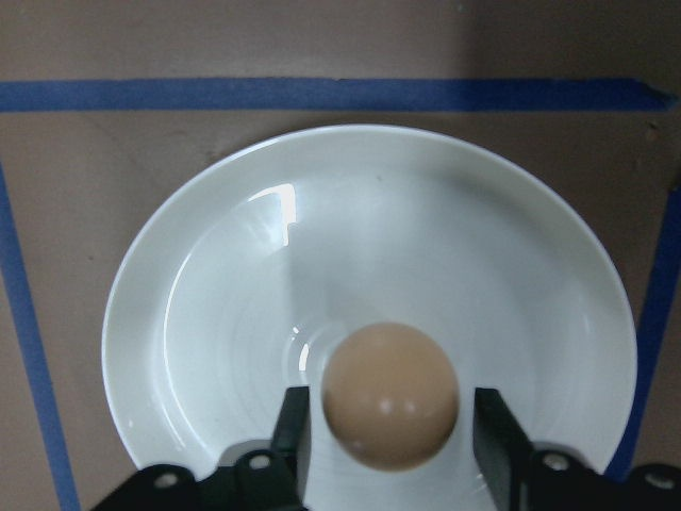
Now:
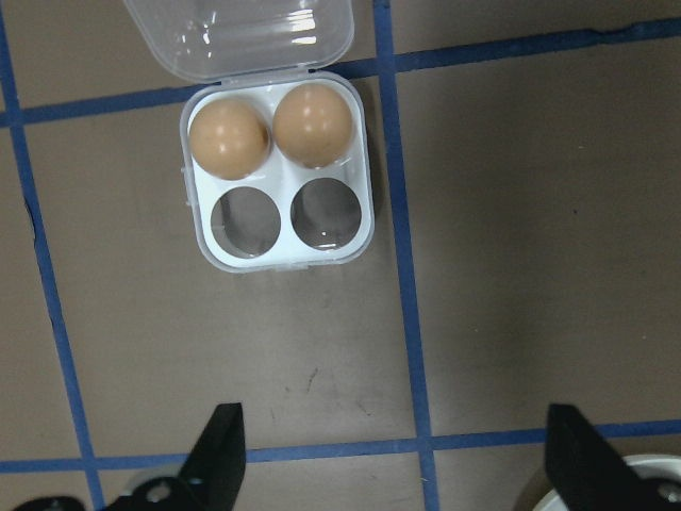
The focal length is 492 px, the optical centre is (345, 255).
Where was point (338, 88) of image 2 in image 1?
out of view
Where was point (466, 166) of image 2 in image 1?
out of view
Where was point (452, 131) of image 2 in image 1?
out of view
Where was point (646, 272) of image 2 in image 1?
out of view
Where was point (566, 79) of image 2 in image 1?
out of view
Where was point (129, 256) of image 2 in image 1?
out of view
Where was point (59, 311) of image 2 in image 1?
out of view
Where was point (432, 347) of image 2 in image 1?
out of view
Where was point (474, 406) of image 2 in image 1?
[58, 19]
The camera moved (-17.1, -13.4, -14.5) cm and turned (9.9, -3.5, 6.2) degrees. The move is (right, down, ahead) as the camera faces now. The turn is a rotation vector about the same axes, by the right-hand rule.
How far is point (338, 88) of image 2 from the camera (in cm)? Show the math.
Same point in image 1: out of view, so can't triangulate
Estimated depth ~ 25.5 cm
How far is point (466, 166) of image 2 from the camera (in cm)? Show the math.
Same point in image 1: out of view, so can't triangulate
Estimated depth ~ 29.2 cm
